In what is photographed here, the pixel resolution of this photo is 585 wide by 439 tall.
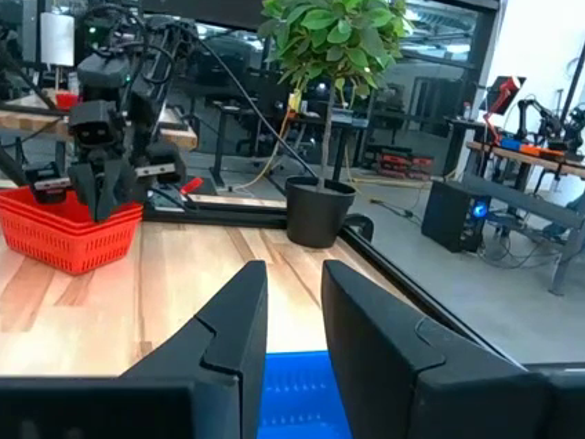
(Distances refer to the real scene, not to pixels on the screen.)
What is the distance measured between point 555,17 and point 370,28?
5.272 meters

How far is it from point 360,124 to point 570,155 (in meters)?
2.202

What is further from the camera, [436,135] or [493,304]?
[436,135]

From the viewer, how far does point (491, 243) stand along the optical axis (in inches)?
154.80

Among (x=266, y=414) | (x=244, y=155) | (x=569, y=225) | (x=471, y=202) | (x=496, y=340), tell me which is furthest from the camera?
(x=244, y=155)

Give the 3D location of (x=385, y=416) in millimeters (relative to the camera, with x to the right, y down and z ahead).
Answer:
(15, 32, 74)

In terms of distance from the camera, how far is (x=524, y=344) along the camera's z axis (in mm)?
2413

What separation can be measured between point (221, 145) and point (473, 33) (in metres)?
3.168

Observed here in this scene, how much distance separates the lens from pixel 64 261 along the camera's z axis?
516 millimetres

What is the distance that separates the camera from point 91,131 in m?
0.498

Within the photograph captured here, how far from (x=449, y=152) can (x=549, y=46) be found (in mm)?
1428

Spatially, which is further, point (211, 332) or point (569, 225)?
point (569, 225)

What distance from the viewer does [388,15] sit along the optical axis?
1.969 feet

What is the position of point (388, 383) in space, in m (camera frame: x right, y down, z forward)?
(0.015, 0.026, 0.073)

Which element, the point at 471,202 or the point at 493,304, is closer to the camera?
the point at 493,304

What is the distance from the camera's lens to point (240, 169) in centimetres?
477.5

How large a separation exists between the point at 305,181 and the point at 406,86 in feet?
16.400

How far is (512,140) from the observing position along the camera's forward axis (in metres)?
3.646

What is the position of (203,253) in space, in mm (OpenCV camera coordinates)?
(-131, 49, 657)

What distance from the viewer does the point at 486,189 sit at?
3782mm

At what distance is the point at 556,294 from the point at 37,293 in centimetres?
343.9

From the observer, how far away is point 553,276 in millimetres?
3444

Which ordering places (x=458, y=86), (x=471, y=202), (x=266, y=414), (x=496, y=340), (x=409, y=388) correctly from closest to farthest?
(x=409, y=388), (x=266, y=414), (x=496, y=340), (x=471, y=202), (x=458, y=86)
